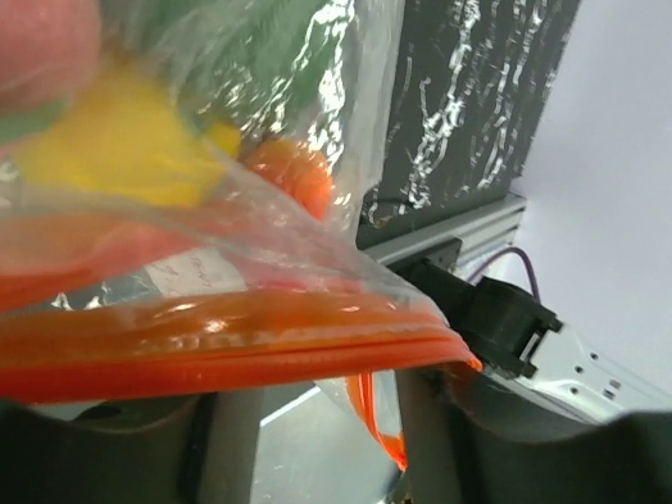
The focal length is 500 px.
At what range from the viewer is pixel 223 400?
91 millimetres

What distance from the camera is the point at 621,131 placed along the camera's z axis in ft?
2.077

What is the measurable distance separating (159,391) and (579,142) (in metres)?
0.704

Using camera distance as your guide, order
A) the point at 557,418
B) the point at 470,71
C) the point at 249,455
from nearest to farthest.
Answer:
1. the point at 557,418
2. the point at 249,455
3. the point at 470,71

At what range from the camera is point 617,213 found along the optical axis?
0.664 m

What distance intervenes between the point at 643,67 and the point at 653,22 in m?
0.049

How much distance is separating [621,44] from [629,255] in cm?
27.1

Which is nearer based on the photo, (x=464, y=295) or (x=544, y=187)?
(x=464, y=295)

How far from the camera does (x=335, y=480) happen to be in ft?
2.052

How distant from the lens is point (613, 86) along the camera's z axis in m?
0.625

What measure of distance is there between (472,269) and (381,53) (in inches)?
15.83

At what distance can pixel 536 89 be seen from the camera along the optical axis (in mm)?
600

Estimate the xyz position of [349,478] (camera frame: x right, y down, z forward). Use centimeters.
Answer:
(1.8, 30.3, 66.0)

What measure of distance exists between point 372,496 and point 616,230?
536 millimetres

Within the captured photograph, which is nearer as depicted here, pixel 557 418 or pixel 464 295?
pixel 557 418

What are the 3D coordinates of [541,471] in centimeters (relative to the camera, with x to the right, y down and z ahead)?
(1.9, 2.1, 4.6)

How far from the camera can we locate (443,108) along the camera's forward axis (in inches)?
17.77

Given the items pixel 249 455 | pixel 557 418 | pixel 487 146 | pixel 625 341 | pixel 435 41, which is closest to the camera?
pixel 557 418

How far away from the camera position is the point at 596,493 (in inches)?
1.58

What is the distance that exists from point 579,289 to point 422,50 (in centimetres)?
48.6

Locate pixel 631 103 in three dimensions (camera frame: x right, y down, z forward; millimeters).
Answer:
(368, -185, 618)

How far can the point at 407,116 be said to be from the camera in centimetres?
41.4

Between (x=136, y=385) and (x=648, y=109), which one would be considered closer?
(x=136, y=385)
